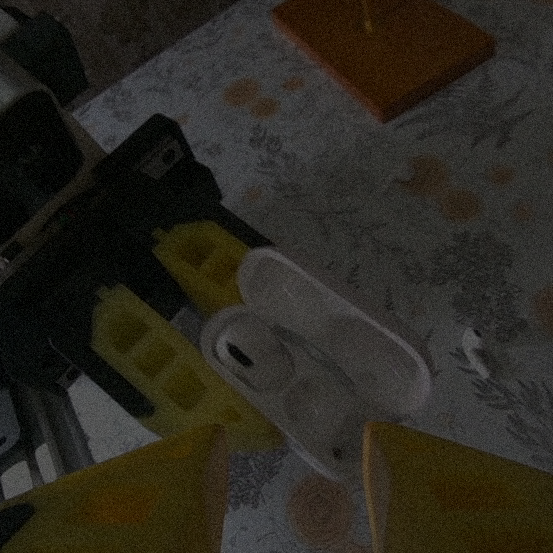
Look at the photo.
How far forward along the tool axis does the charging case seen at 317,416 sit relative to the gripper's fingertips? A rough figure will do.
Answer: 1 in
